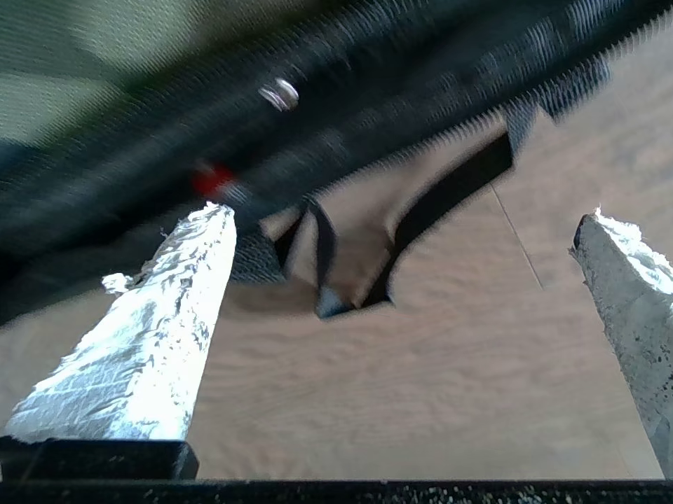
camera to the strap seen at (444, 192) distance pls
Answer in centimeters.
29.1 cm, roughly.
How far off is the spot at pixel (664, 105) from whoever took this picture? Answer in centimeters.
That's 27.5 cm.
What is the depth value of the spot at pixel (599, 160)? Answer in centimeters.
Looks like 29.6 cm.
am i right that the spot at pixel (454, 252) is further from camera than the spot at pixel (442, 204)
Yes or no?
yes
Which has more distance from the camera: the spot at pixel (476, 204) or the spot at pixel (574, 306)?
Looks like the spot at pixel (574, 306).
What depth does the camera see the spot at pixel (354, 234) at? Answer in centimeters.
32.7 cm from the camera.
